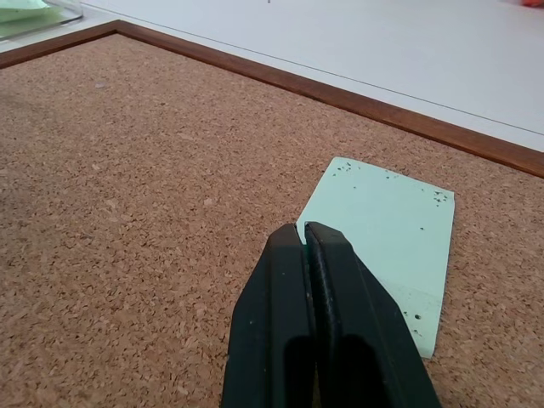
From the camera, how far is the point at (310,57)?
26.2 centimetres
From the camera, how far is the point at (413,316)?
9.2 centimetres
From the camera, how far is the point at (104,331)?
9.0 centimetres
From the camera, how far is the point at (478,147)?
15.7 centimetres
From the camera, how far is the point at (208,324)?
9.2 centimetres
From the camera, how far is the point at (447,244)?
11.5 centimetres
